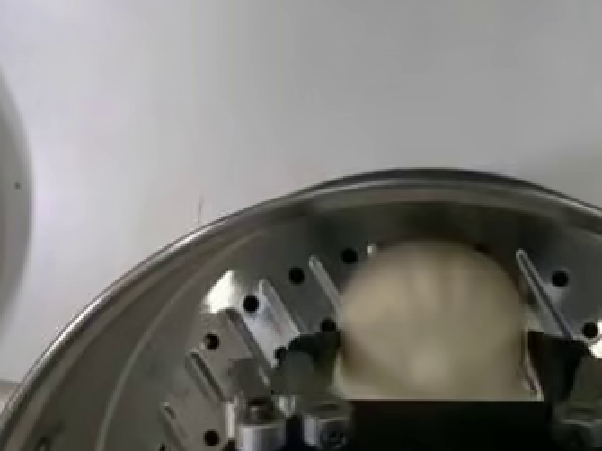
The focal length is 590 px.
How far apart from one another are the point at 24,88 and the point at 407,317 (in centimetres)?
32.0

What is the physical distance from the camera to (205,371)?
0.26 metres

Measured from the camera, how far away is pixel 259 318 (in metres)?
0.25

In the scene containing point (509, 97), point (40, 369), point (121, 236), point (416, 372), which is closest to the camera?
point (40, 369)

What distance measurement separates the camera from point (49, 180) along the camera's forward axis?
424mm

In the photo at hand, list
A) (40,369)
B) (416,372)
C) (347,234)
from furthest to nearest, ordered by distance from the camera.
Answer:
(347,234), (416,372), (40,369)

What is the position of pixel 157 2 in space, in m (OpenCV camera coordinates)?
(-0.091, -0.145, 0.398)

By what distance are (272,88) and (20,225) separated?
19.3 centimetres

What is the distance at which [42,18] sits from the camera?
1.356ft

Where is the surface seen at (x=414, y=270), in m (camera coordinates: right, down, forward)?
(0.045, 0.018, 0.228)

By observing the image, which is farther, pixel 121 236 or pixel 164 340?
pixel 121 236

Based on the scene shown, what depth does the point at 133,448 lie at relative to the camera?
0.862 feet

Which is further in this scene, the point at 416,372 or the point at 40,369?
the point at 416,372

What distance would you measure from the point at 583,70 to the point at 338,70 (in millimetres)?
158

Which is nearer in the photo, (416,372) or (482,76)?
(416,372)

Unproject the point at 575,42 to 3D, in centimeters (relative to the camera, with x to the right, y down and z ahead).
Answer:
(17.5, -11.7, 34.8)

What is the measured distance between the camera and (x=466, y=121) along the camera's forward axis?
36.6cm

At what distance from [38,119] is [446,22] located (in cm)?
27.6

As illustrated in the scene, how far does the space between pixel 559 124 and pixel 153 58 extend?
26.7 centimetres

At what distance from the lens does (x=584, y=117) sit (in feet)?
1.15

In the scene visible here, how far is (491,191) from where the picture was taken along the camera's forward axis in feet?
0.61

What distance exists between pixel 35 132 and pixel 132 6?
105 mm

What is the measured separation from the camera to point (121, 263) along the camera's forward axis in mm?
421
